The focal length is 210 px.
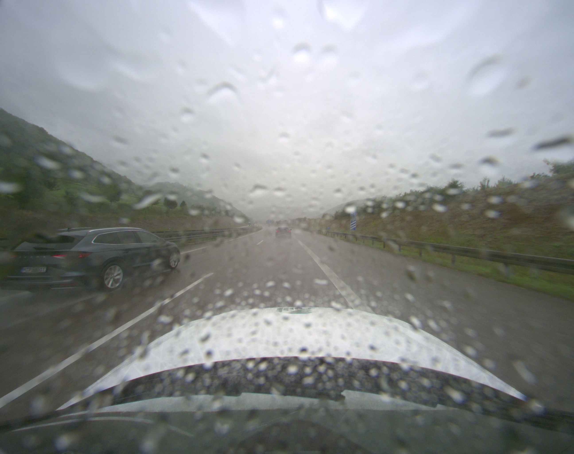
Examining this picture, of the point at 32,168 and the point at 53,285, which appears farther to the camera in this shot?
the point at 32,168

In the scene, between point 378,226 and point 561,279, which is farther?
point 378,226

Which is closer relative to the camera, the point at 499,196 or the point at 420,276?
the point at 420,276

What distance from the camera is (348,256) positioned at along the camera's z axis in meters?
25.0

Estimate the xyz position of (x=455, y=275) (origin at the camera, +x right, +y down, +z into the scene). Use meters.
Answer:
(4.74, 1.43, 6.19)

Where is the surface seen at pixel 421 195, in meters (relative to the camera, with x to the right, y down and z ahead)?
(15.27, -3.46, 25.15)

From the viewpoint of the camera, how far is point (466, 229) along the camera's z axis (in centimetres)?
1349

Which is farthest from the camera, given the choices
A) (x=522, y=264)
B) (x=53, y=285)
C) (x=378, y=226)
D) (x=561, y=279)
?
(x=378, y=226)

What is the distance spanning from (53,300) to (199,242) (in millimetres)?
19289

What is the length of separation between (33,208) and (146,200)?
1246 inches

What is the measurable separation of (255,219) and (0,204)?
5524 centimetres

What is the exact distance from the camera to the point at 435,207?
21810 millimetres

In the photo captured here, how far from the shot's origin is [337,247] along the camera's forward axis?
83.4 feet

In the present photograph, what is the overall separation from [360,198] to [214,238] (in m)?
18.8

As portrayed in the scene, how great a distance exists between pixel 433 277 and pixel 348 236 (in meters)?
19.3

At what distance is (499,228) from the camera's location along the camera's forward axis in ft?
37.6

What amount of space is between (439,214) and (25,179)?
50.8m

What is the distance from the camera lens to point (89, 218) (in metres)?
39.8

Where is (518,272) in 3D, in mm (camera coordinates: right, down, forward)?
(8091, 1643, 7624)

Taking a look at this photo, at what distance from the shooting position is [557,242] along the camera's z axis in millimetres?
8170

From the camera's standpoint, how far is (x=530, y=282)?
542 cm

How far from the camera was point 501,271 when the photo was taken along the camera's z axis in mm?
6875

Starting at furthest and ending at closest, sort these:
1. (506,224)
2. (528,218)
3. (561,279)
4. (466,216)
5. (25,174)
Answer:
(25,174) → (466,216) → (506,224) → (528,218) → (561,279)
